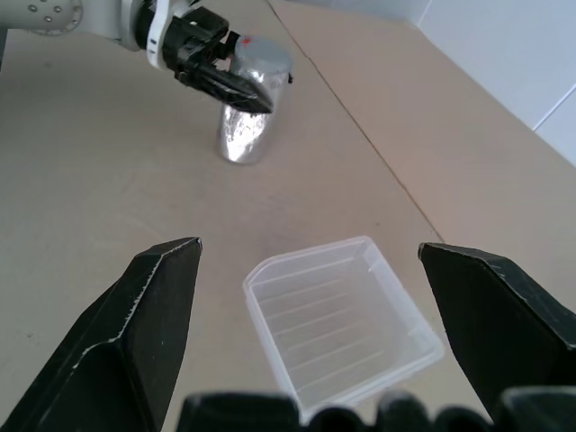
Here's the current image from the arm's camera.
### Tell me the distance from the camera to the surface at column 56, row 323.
22 cm

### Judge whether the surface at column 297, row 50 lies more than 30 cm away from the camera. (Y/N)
Y

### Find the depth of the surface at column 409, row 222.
38 cm

